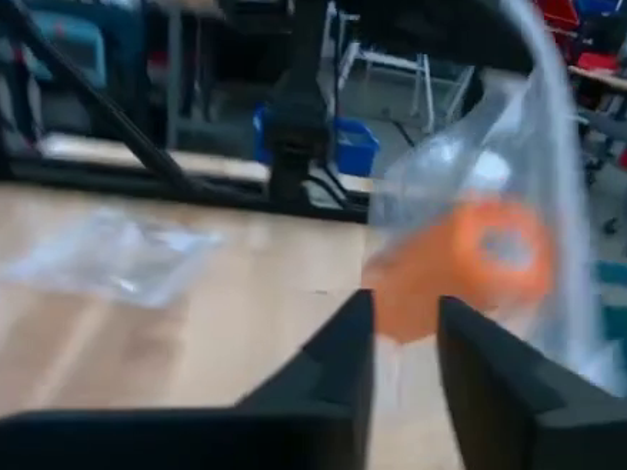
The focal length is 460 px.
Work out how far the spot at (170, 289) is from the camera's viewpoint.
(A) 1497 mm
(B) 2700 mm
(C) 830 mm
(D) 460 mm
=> (D)
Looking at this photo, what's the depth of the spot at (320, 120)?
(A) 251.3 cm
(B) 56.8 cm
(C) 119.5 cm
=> (B)
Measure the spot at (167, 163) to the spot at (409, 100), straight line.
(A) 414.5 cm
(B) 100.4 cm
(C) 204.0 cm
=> (A)
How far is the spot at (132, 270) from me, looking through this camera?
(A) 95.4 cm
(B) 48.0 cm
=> (B)
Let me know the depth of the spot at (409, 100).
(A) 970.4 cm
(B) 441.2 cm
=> (B)
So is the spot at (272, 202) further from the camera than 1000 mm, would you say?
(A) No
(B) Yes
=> (A)
